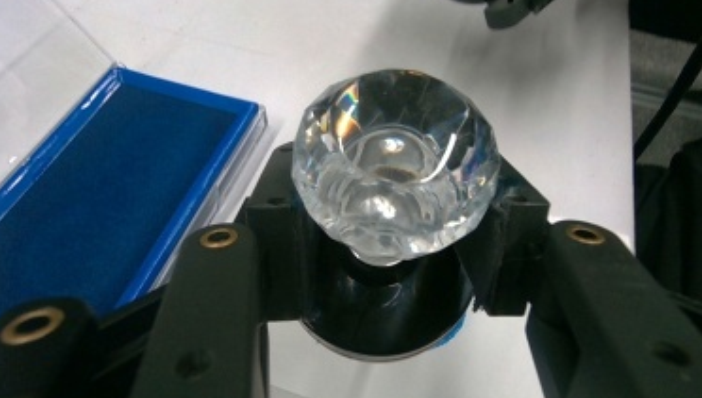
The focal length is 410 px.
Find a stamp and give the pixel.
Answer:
[395,166]

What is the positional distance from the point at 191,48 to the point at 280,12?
6.2 centimetres

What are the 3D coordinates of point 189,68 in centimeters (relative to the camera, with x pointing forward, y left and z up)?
(24.1, 9.4, 7.6)

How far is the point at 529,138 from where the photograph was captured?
0.711 ft

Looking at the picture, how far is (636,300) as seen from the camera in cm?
6.0

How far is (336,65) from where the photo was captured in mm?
244

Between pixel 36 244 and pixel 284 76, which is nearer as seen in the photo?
pixel 36 244

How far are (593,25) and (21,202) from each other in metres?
0.336

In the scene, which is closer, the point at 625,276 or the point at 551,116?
the point at 625,276

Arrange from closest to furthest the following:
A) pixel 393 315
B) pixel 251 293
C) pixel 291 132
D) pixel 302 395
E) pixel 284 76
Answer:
pixel 251 293
pixel 393 315
pixel 302 395
pixel 291 132
pixel 284 76

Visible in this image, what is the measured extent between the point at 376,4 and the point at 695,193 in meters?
0.245

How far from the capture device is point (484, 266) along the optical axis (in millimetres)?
89

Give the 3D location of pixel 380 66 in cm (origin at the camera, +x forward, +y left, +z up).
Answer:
(24.3, -1.7, 7.8)

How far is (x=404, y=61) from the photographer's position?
0.808ft

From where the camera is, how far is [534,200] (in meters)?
0.080

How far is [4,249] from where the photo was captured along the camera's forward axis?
0.540ft

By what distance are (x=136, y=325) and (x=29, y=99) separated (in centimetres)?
22.3

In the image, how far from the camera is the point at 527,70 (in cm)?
24.3
